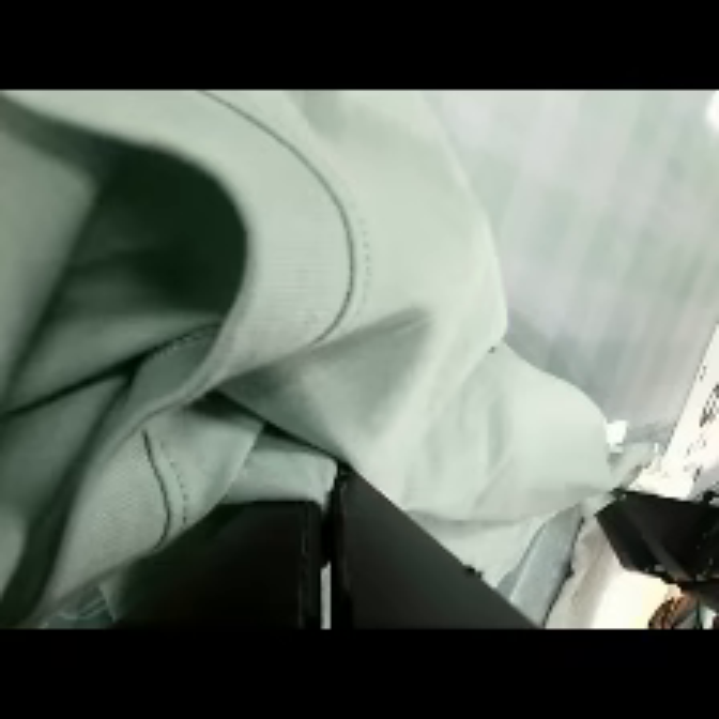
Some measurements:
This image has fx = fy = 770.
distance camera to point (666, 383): 686 millimetres
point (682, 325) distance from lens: 661 millimetres
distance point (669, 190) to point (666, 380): 218 millimetres
